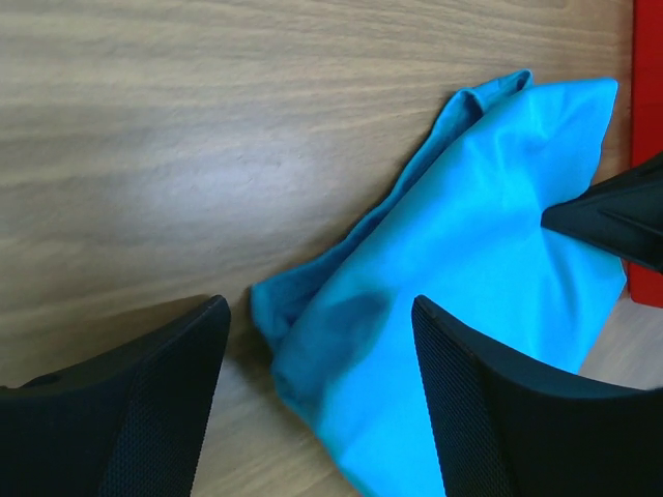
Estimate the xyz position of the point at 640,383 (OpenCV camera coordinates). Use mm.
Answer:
(379, 161, 496)

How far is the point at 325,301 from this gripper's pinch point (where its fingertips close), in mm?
11

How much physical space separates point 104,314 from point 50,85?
0.225 ft

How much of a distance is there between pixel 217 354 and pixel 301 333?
3.5 centimetres

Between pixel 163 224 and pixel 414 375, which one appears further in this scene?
pixel 414 375

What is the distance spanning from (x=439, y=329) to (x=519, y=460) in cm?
4.7

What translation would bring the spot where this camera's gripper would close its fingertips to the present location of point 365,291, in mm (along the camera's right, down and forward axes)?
(19, -3, 17)

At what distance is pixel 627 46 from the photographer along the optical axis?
0.363 metres

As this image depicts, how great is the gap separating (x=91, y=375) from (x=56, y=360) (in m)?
0.058

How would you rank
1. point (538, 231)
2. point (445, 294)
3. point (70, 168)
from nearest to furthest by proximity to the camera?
point (70, 168), point (445, 294), point (538, 231)

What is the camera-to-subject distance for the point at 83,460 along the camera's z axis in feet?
0.213

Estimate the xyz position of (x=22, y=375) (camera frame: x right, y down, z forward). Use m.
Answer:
(-0.090, 0.035, 0.116)

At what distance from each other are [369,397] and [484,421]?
0.324 feet

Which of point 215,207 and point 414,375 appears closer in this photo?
point 215,207

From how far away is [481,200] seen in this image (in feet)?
0.660

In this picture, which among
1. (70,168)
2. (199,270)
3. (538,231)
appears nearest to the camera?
(70,168)

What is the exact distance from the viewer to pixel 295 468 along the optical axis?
0.591 feet

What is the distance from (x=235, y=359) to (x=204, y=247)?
46 mm

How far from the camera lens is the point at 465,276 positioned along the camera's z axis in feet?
0.723

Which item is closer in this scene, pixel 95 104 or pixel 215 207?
pixel 95 104

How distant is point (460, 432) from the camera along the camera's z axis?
0.298ft

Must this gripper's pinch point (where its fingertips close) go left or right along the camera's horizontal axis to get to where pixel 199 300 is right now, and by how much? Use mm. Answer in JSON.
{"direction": "left", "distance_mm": 42}

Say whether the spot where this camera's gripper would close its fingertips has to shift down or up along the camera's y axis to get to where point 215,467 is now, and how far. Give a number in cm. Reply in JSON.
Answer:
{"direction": "down", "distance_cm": 6.5}

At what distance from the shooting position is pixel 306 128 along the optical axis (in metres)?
0.166

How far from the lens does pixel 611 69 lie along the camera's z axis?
0.347 metres

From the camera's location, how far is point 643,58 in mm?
366

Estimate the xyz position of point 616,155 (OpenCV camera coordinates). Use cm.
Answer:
(26.4, -9.1, 37.4)
